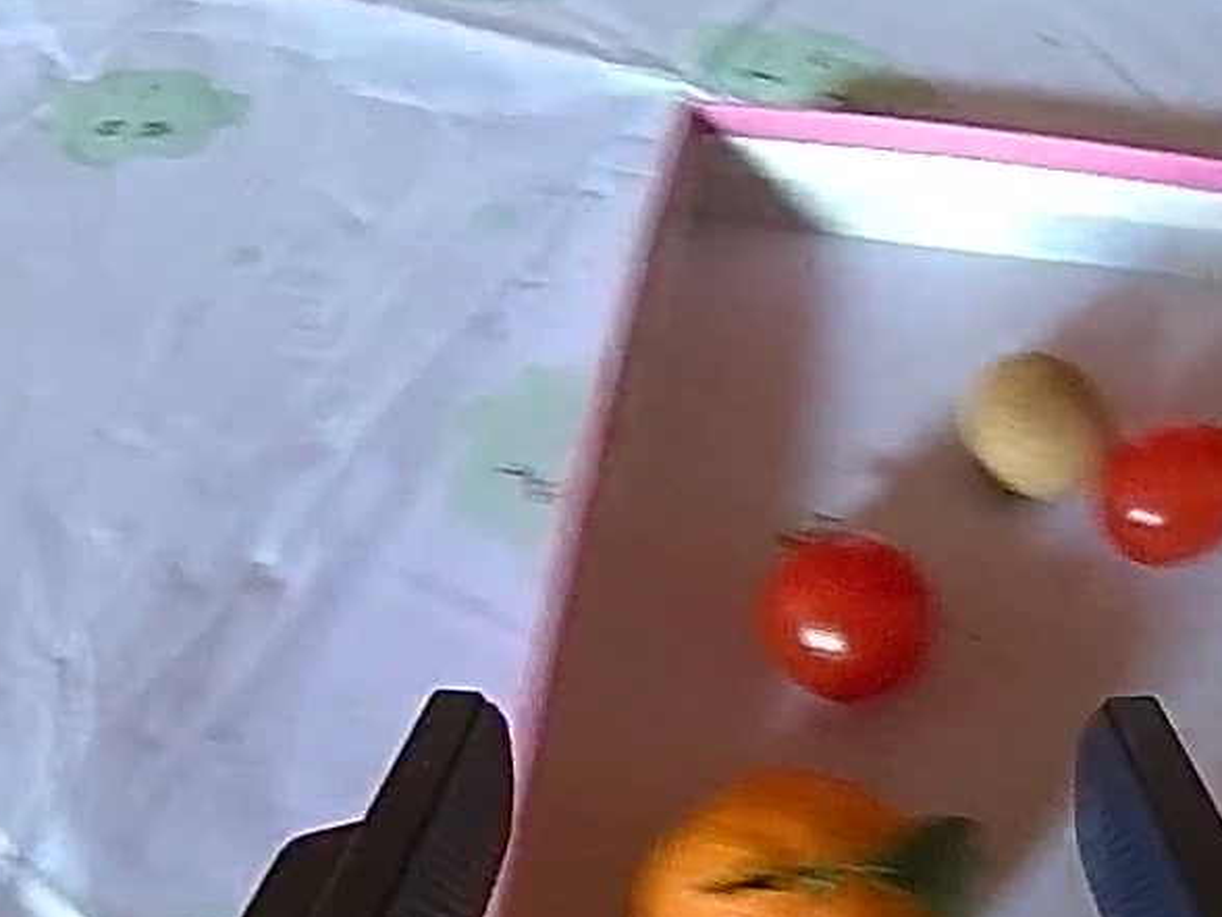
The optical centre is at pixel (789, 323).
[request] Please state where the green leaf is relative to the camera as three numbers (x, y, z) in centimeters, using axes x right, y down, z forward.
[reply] (2.0, 6.3, 15.3)
